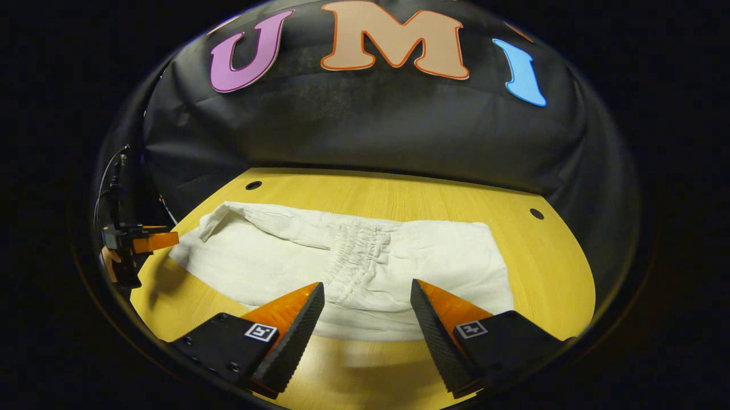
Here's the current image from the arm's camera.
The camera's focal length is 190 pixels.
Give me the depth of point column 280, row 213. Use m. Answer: approx. 0.329 metres
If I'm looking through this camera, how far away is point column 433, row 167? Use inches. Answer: approx. 18.7 inches
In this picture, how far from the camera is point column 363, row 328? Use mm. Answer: approx. 181 millimetres
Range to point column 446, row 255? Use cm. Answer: approx. 25.5 centimetres
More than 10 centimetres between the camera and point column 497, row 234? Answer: yes
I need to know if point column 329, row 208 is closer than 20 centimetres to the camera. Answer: no
